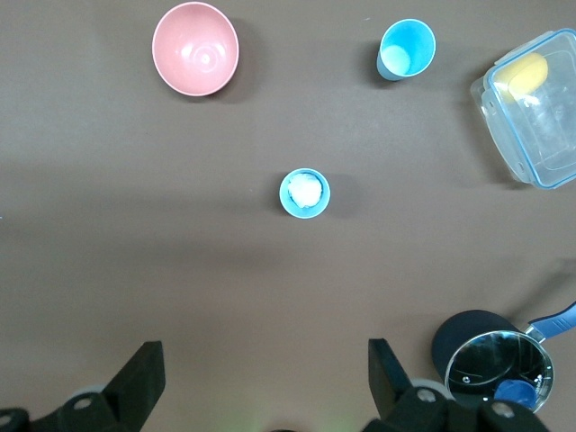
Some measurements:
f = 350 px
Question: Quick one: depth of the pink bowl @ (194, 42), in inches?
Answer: Approx. 22 in.

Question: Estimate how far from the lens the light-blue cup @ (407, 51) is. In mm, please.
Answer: Approx. 553 mm.

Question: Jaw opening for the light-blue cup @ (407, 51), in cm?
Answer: Approx. 9 cm.

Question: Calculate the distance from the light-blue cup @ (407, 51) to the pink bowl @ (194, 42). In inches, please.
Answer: Approx. 14 in.

